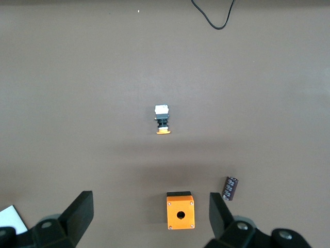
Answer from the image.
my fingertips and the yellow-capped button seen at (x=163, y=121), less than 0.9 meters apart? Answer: yes
